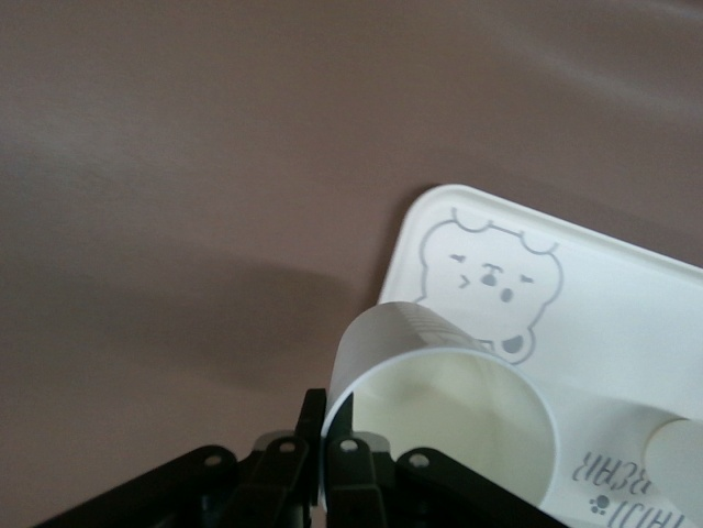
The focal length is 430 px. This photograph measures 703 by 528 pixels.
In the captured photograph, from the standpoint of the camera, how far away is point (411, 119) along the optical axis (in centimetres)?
27.0

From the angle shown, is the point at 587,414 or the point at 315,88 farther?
the point at 587,414

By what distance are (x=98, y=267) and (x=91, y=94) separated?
0.334ft

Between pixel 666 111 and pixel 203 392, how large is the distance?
0.363 meters

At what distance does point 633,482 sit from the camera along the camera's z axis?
0.310 meters

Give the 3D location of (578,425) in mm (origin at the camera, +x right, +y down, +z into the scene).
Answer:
(159, 111, 301)

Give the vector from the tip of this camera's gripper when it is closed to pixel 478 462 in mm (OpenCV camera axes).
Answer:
(59, 13, 1)

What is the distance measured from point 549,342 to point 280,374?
0.604ft

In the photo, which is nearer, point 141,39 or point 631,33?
point 141,39

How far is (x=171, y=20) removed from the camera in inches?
9.78

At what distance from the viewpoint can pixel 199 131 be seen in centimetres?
25.6

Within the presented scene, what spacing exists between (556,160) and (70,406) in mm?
349

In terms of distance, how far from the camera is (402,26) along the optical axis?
10.41 inches

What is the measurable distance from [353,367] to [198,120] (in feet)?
0.630

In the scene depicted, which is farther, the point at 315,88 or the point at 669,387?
the point at 669,387

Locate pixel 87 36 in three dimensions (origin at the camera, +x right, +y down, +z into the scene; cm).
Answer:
(-15.5, -13.4, 24.4)

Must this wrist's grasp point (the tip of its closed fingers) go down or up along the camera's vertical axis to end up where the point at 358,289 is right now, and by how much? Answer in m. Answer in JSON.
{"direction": "up", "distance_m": 0.049}

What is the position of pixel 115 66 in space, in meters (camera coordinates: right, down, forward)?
(-0.140, -0.118, 0.247)

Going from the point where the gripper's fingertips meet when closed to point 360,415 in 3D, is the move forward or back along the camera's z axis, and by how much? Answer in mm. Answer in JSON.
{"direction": "forward", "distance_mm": 42}

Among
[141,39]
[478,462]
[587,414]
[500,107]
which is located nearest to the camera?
[478,462]

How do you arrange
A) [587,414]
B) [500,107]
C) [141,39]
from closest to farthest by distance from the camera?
1. [141,39]
2. [500,107]
3. [587,414]

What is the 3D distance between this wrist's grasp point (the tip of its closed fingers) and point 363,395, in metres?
0.049

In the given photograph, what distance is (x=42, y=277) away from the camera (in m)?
0.252

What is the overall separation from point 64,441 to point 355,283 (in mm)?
206

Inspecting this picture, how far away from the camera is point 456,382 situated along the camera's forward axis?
0.200 meters

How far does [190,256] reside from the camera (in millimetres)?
261

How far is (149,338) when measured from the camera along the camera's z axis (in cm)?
26.3
